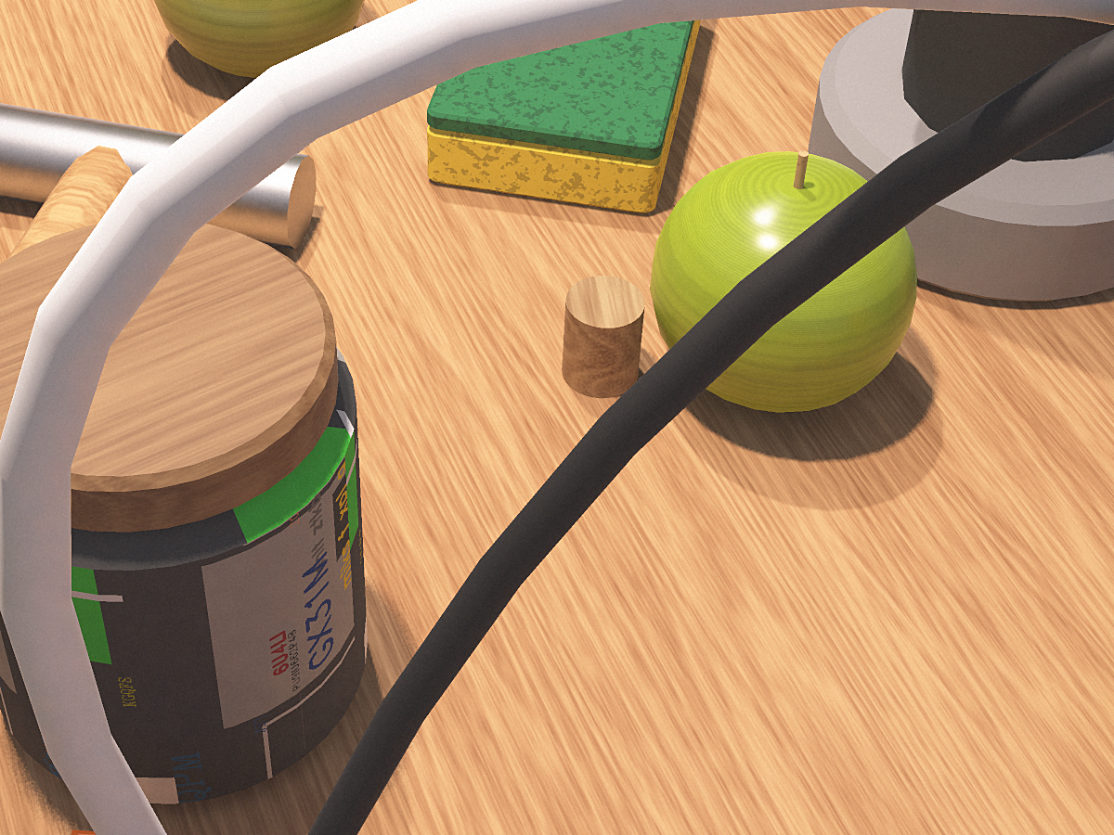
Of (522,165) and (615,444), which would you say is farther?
(522,165)

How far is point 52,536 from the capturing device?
255 mm

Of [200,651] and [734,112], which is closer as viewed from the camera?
[200,651]

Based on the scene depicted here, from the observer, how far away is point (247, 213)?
543 millimetres

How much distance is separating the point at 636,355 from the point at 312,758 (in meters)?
0.145

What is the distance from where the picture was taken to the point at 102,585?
366 mm

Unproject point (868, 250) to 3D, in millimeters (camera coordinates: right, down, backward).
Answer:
(39, -21, -244)

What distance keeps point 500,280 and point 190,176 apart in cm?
33.2

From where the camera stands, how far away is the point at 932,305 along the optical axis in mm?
552

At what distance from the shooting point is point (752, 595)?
473 millimetres

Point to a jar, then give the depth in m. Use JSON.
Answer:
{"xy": [208, 518], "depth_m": 0.366}

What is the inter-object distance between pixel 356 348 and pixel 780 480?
0.398 ft

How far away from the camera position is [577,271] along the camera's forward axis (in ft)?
1.825

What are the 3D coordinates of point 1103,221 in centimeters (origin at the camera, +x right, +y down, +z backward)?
(15.0, -5.4, -53.2)

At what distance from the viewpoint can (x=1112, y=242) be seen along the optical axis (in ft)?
1.771

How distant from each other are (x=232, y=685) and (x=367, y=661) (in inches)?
2.49

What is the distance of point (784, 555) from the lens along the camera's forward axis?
1.583 ft

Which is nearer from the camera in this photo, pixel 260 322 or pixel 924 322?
pixel 260 322
